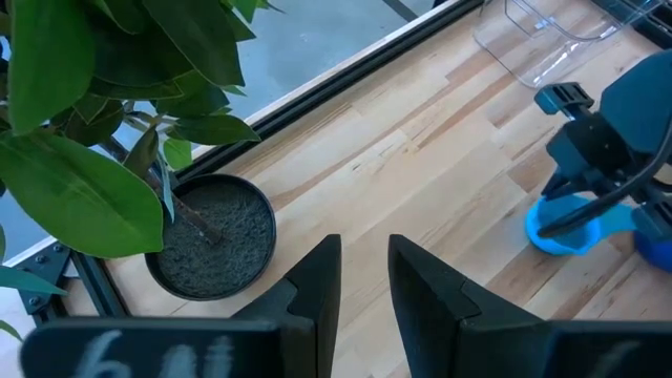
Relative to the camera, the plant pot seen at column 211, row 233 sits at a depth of 310 mm.
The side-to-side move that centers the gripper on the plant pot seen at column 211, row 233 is 127 mm to the left.
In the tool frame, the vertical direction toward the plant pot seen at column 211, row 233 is down.
